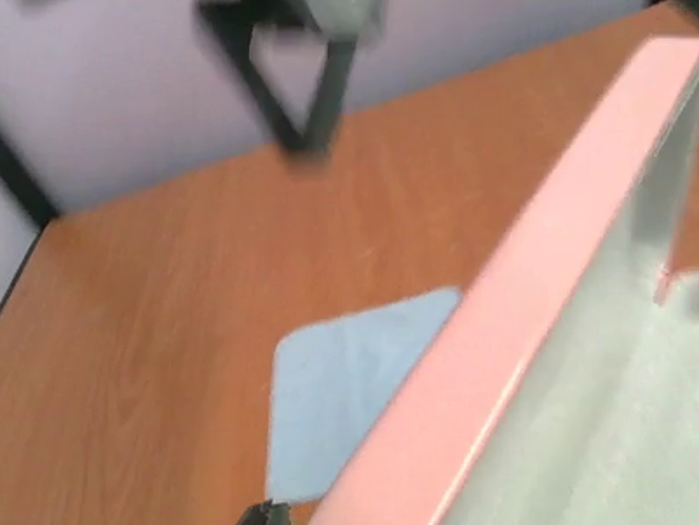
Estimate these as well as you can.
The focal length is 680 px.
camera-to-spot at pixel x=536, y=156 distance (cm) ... 55.2
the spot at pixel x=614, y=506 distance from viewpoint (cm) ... 15.5
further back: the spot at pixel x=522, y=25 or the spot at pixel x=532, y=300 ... spot at pixel x=522, y=25
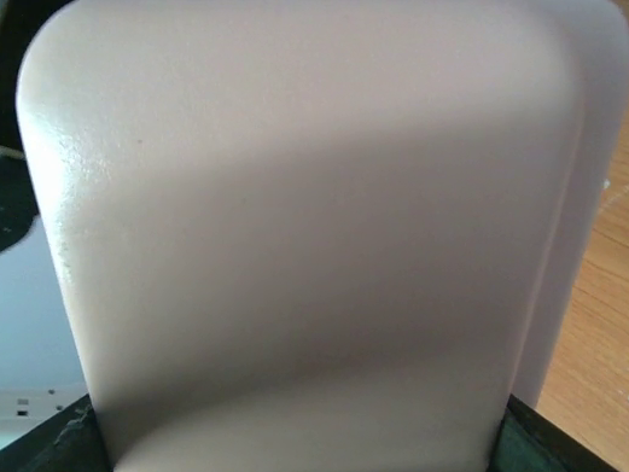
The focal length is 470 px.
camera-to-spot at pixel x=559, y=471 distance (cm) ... 6.6
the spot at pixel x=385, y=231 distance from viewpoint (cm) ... 6.3
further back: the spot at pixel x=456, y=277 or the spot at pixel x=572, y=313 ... spot at pixel x=572, y=313
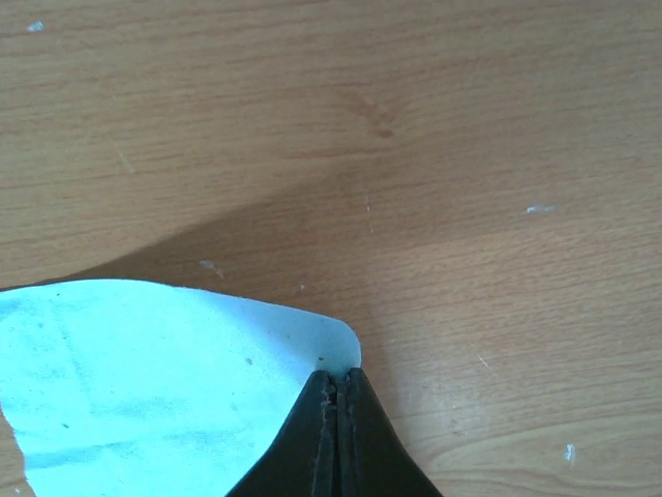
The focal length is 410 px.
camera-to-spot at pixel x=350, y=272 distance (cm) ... 13.0
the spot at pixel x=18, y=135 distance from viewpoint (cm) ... 12.2
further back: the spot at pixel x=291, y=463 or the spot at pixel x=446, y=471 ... spot at pixel x=446, y=471
